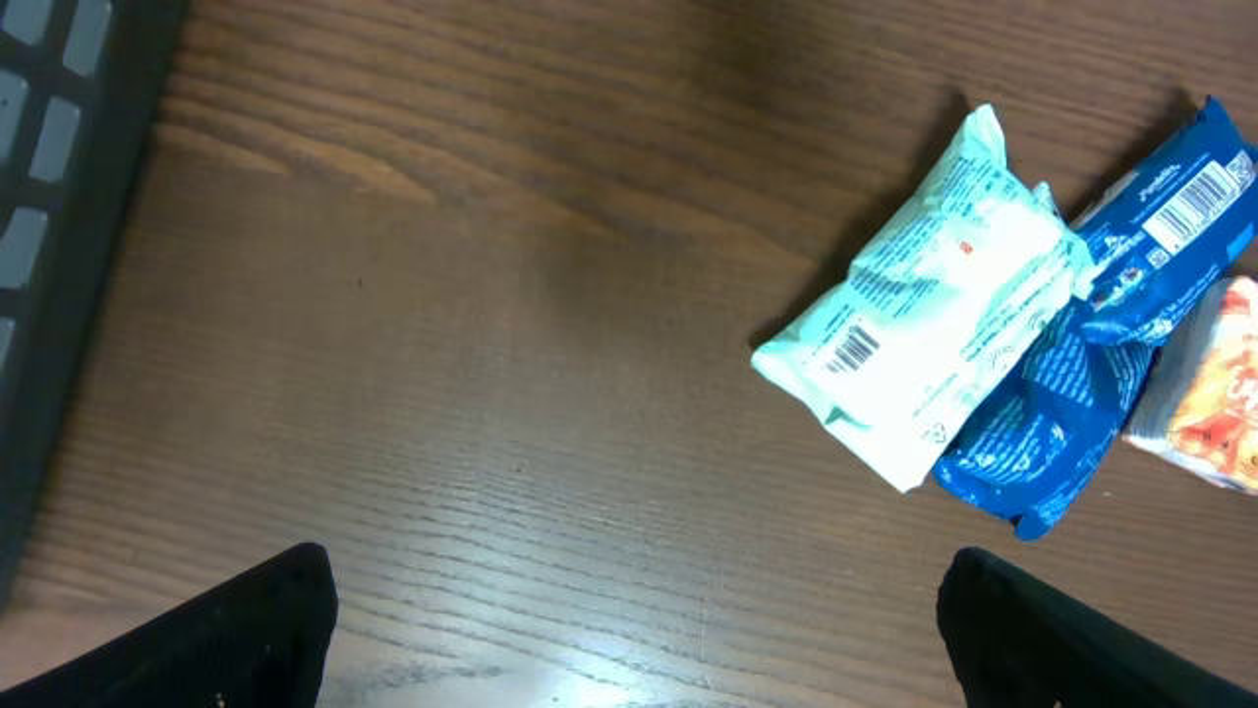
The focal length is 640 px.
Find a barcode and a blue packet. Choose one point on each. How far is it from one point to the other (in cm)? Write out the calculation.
Barcode: pixel (857, 345), depth: about 24.0 cm
Blue packet: pixel (1164, 229), depth: about 24.0 cm
Difference across the image: about 12.6 cm
Depth difference = 24.0 - 24.0 = 0.0 cm
Total distance = sqrt(difference across the image^2 + depth difference^2) = sqrt(12.6^2 + 0.0^2) = 12.6 cm
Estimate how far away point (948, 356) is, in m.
0.237
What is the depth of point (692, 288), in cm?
26.4
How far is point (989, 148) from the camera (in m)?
0.237
